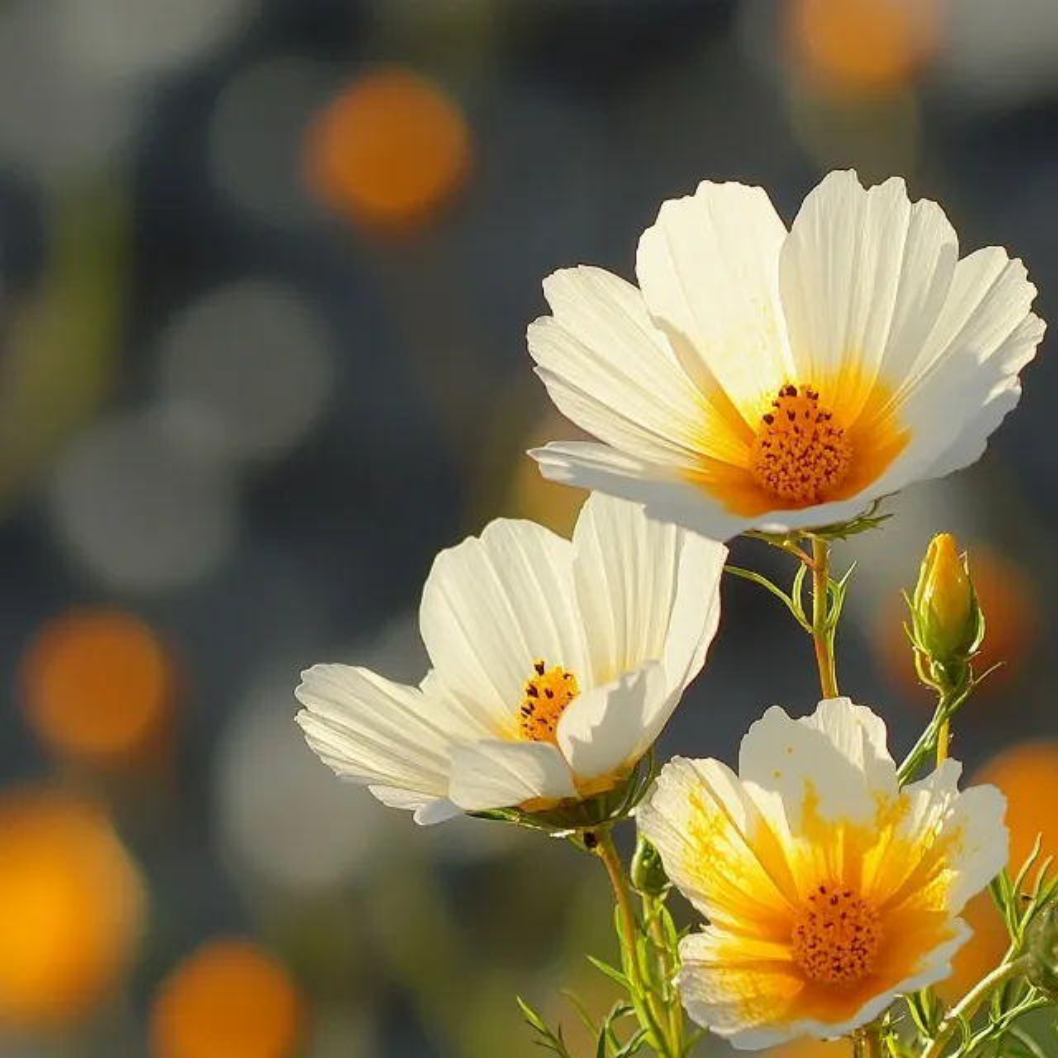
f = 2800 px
Operator: Estimate depth: the flower's yellow disc florets at pixel (800, 448). [cm]
Robot: 38.0 cm
Operator: distance camera the white cosmos flower at pixel (782, 356)
[cm]
Robot: 39.1 cm
Operator: Find the depth of the flower petal at pixel (862, 285). [cm]
Robot: 37.6 cm
Operator: If you stretched a string from the spot at pixel (910, 333) straight to the white cosmos flower at pixel (782, 356), how long would it be? [cm]
Robot: 2.3 cm
Operator: What's the length of the vector from the plant stem at pixel (633, 948) to the flower's yellow disc florets at pixel (800, 448)? [cm]
Robot: 7.1 cm
Operator: how far is it the spot at pixel (756, 288) to the flower petal at pixel (862, 285)
[cm]
Robot: 1.8 cm
Operator: Tell me the distance from the viewpoint to the plant stem at pixel (633, 948). [cm]
Robot: 36.7 cm
